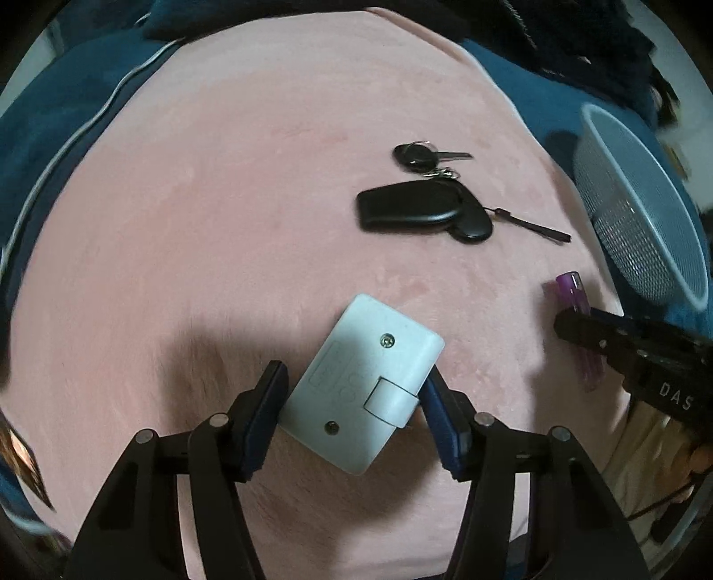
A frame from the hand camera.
How far does the camera sit from the surface at (x=418, y=505) (millimeters)? No need to be exact.
96 millimetres
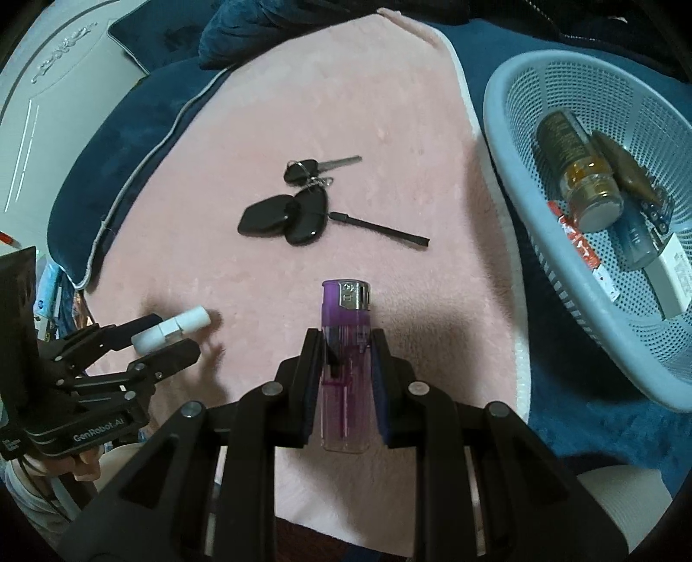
How far does the camera sit from the surface at (x=216, y=231) (millimeters)? No need to be exact.
229 millimetres
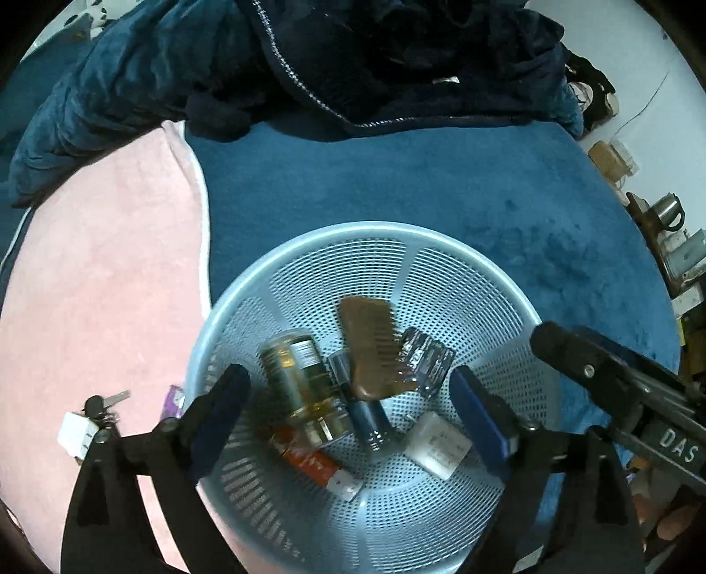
How far does the camera sit from the surface at (x=437, y=465) (millimeters)? No need to be exact.
145 millimetres
